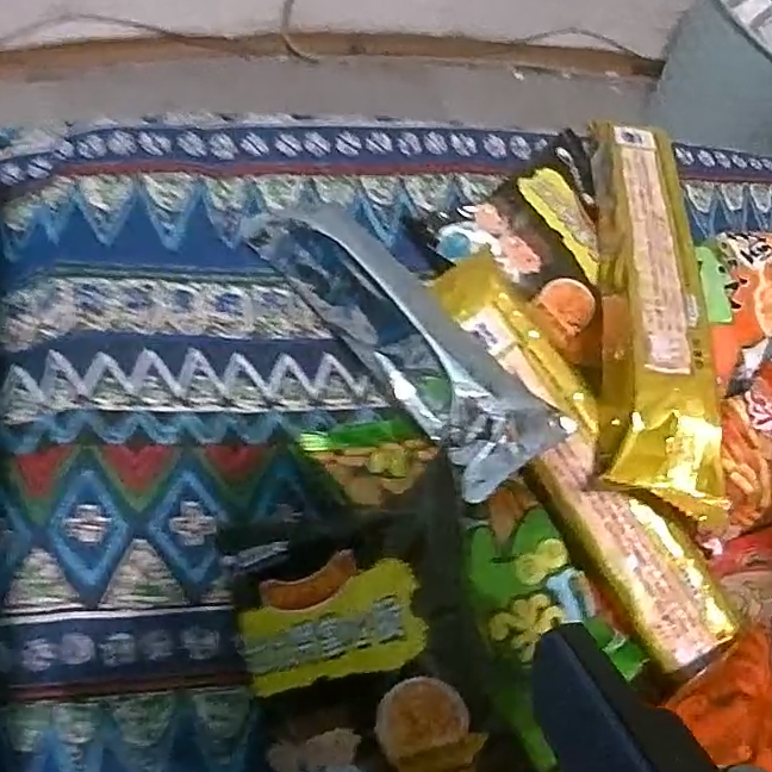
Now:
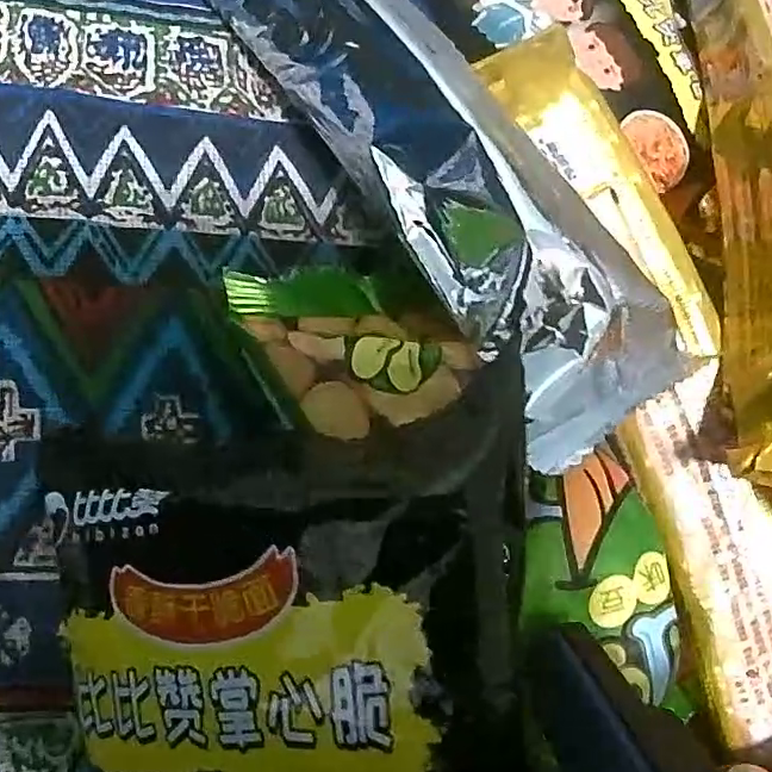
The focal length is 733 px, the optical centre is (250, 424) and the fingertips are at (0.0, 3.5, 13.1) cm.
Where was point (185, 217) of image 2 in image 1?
[280, 402]
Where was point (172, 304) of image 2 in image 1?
[280, 454]
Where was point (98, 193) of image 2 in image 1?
[230, 394]
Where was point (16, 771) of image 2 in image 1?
[211, 723]
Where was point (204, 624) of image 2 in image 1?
[312, 596]
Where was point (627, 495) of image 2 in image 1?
[532, 509]
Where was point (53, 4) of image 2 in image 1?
[183, 280]
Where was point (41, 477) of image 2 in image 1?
[218, 550]
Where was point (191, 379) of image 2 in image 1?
[294, 493]
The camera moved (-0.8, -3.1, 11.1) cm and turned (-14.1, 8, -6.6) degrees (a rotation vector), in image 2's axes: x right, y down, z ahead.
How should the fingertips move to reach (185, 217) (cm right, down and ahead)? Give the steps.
Match in image 1: (280, 402)
Lens distortion: small
With the camera's turn undone = (280, 402) rotated by (14.1, -8, 6.6) degrees = (189, 214)
Disparity in x = 189 - 185 = 4 px, too small to triangulate
Depth ~ 15.4 cm
Right of the camera ~ -1.4 cm
Down from the camera ~ -4.5 cm
From the fingertips = (right, down, depth) - fingertips = (-1.4, -4.5, 15.4) - (0.0, 3.5, 13.1) = (-1.4, -8.0, 2.3) cm
Between the fingers? no
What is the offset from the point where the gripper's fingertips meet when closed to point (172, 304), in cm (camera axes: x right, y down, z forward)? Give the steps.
Match in image 1: (280, 454)
Lens distortion: small
With the camera's turn undone = (280, 454) rotated by (14.1, -8, 6.6) degrees = (184, 269)
Disparity in y = 269 - 304 = -35 px
Pixels from centre = 269 - 424 = -155 px
Depth = (focal length * move down - pixels from centre * move ahead) / disparity = (733 * (-3.1) - (-155) * 11.1) / (-35) = (-2272.3 - (-1720.5)) / (-35) = -551.8 / (-35) = 15.8 cm
Right of the camera = (x - centre x) * depth / focal length = (172 - 250) * 15.8 / 733 = -1.7 cm
Down from the camera = (y - centre y) * depth / focal length = (304 - 424) * 15.8 / 733 = -2.6 cm
From the fingertips = (right, down, depth) - fingertips = (-1.7, -2.6, 15.8) - (0.0, 3.5, 13.1) = (-1.7, -6.1, 2.7) cm
Between the fingers? no
